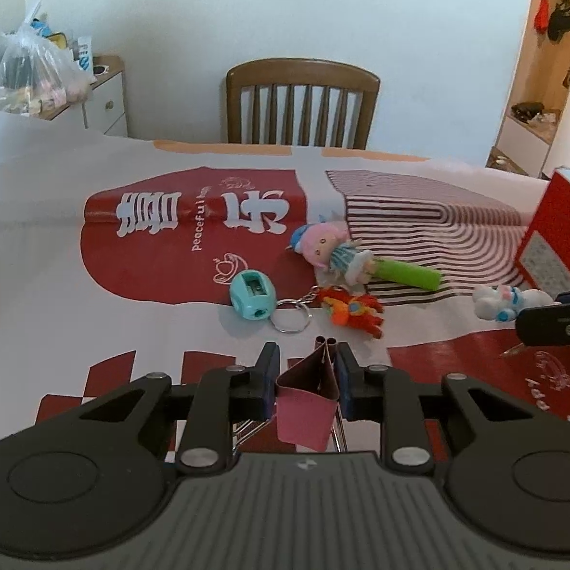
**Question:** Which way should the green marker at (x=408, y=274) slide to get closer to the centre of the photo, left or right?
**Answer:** Left

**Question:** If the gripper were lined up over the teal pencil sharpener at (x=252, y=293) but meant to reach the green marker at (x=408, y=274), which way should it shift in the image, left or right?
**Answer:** Right

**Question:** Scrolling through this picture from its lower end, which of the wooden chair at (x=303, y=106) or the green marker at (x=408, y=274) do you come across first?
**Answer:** The green marker

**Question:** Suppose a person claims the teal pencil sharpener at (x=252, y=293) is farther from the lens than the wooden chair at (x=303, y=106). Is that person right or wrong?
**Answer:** Wrong

